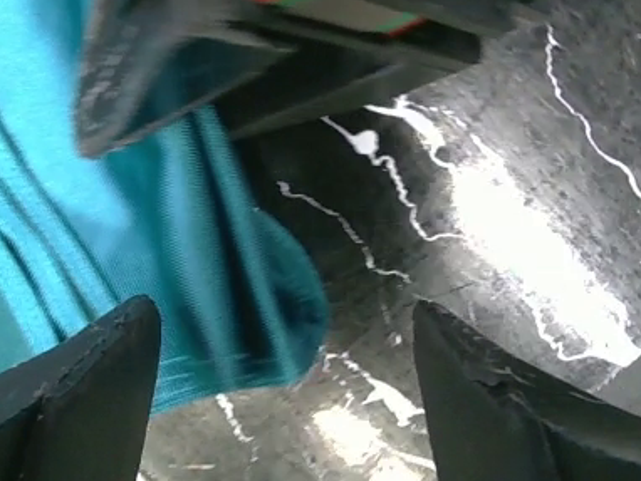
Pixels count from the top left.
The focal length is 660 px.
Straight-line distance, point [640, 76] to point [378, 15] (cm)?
11.3 cm.

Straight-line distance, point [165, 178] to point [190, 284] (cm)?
3.0 cm.

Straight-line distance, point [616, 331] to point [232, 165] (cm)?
12.2 cm.

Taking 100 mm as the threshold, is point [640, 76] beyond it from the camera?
Yes.

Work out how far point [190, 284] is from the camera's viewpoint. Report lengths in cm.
18.3 cm.

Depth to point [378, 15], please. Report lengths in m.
0.101 m.

